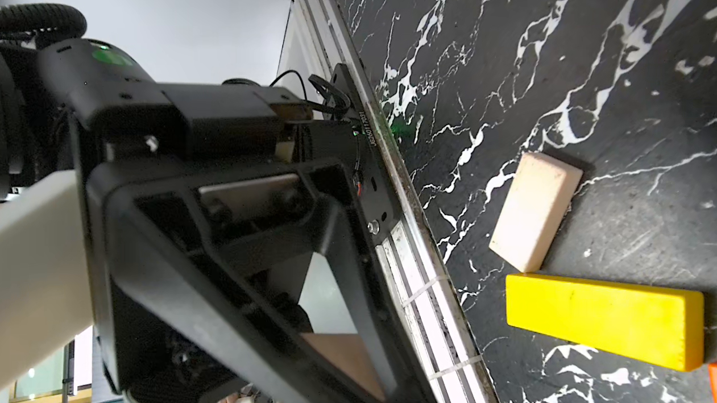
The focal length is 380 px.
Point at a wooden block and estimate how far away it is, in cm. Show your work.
Pixel: (646, 323)
Opposite edges: (601, 349), (608, 282)
Span in pixels = √((608 − 601)² + (349 − 282)²) = 67 px
Real span ≈ 3.1 cm
Depth = focal length × real span / span in pixels = 380 × 3.1 / 67 = 17.6 cm
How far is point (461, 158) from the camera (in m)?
0.283
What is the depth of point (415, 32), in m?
0.321
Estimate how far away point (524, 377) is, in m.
0.246
